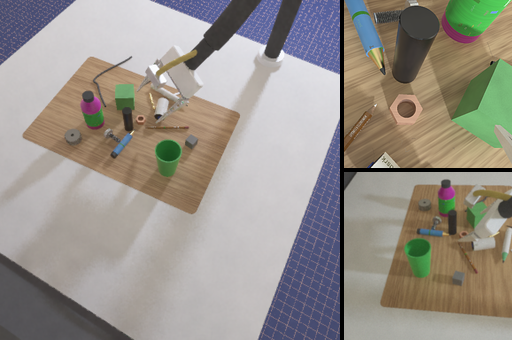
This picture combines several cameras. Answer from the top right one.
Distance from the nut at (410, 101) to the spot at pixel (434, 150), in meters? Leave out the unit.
0.050
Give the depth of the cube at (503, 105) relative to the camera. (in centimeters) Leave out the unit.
13.4
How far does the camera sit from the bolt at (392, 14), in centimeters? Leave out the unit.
17.9
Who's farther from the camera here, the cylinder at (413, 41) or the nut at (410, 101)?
nut
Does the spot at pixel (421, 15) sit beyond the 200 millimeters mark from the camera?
No
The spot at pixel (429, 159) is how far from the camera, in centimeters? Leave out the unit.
15.8
